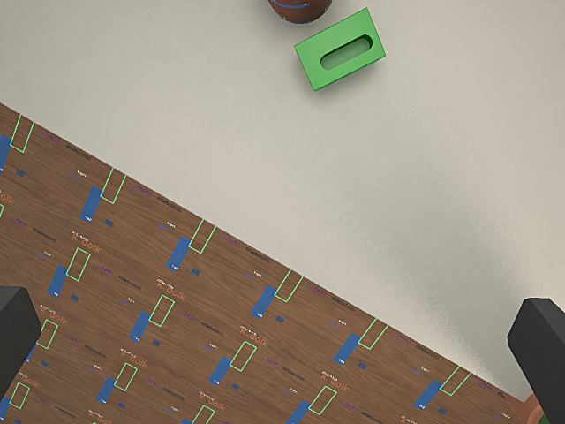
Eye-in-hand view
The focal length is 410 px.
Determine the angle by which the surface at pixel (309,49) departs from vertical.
about 90 deg
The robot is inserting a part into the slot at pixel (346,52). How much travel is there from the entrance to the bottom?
about 25 mm
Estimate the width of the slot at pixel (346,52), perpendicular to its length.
about 13 mm
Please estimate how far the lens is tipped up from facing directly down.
about 17 deg
